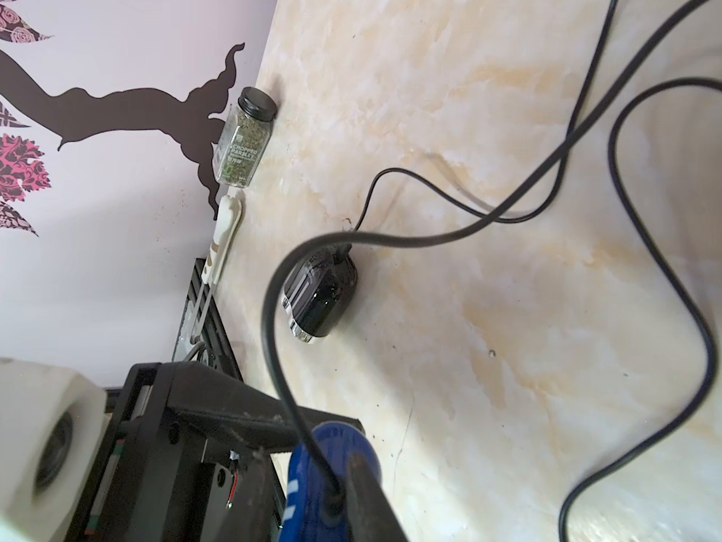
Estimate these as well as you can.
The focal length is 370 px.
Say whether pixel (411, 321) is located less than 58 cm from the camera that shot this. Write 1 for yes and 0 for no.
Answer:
1
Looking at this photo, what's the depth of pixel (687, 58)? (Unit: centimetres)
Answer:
15.2
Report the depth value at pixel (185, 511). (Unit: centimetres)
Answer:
15.4
